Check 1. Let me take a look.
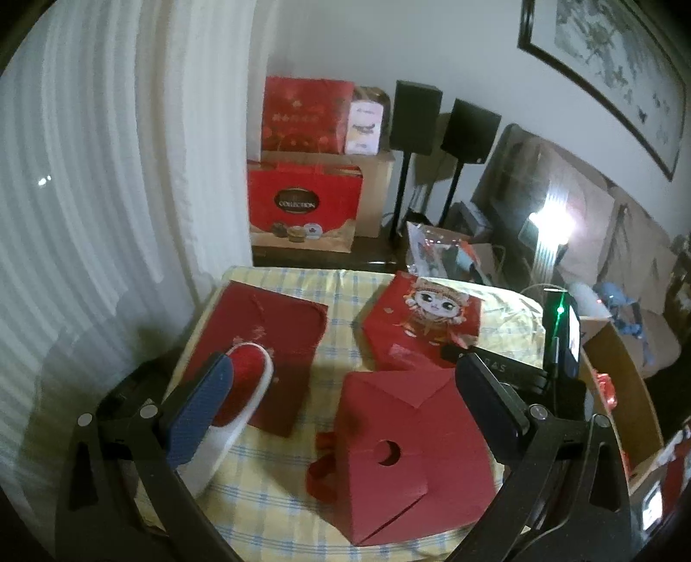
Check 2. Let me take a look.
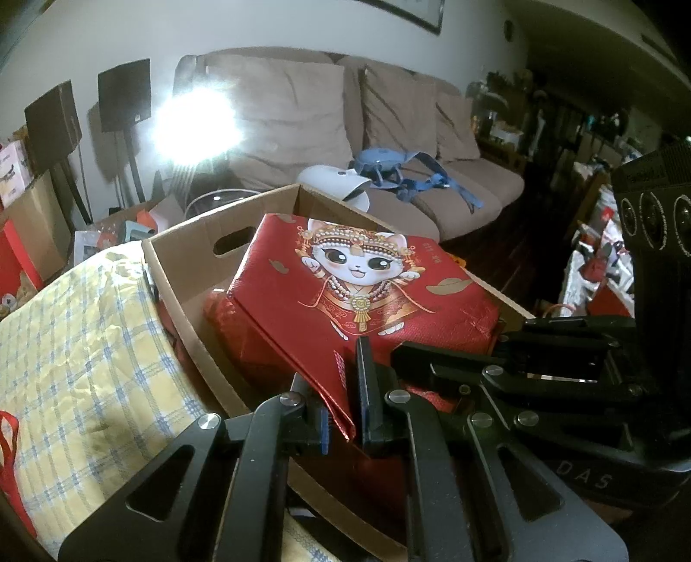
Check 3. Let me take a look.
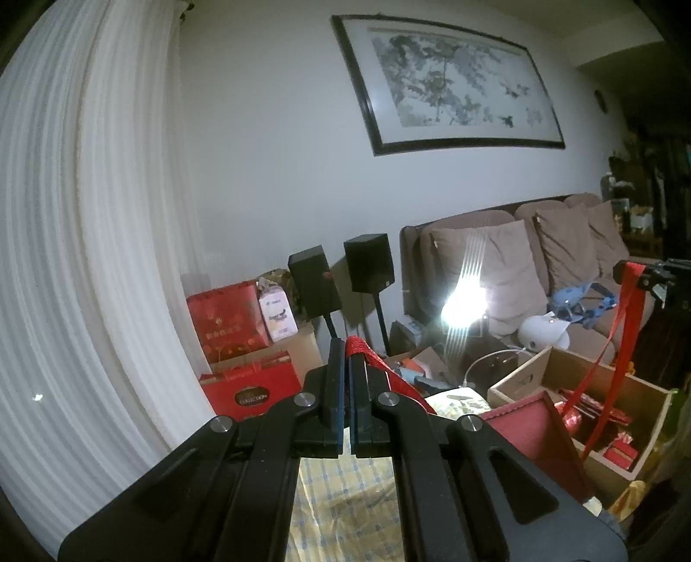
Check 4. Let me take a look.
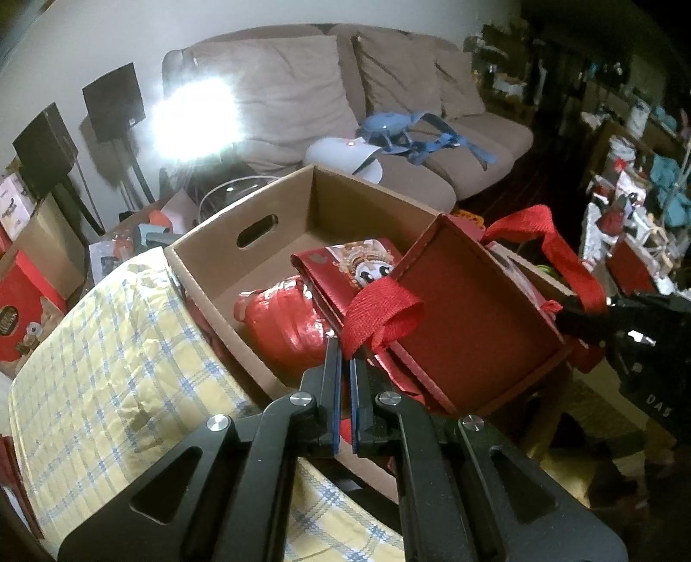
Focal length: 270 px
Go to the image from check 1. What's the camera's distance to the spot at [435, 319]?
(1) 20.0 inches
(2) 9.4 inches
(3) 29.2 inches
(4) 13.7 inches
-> 4
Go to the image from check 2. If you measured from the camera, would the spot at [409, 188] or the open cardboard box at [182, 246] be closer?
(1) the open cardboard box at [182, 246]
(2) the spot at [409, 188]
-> 1
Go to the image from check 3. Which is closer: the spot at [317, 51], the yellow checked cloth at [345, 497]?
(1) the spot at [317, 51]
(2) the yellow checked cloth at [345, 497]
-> 2
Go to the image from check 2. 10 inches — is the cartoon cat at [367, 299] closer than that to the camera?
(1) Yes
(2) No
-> 1
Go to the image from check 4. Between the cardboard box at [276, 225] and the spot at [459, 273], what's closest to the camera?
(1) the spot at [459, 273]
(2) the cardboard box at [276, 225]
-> 1
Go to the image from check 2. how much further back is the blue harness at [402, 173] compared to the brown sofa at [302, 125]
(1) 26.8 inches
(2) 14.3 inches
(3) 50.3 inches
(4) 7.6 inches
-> 4
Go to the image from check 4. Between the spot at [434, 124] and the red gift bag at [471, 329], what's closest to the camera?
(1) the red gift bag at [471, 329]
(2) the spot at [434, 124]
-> 1
